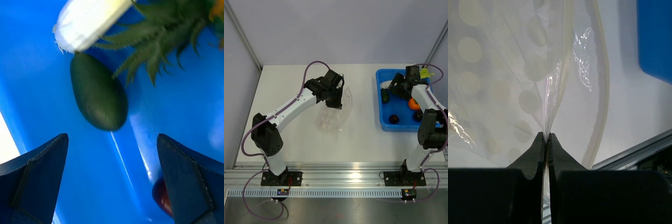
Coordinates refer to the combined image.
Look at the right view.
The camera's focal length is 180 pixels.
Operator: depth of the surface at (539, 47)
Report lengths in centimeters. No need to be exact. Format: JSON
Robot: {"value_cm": 29}
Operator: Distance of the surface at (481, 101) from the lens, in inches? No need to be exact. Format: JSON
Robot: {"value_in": 11}
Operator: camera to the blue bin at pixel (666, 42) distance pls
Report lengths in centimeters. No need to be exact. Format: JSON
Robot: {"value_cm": 26}
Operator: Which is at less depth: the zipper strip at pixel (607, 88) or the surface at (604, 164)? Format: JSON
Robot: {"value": "zipper strip at pixel (607, 88)"}
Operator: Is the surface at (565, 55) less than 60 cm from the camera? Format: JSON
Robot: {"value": true}
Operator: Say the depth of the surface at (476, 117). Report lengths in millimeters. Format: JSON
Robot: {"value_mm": 287}
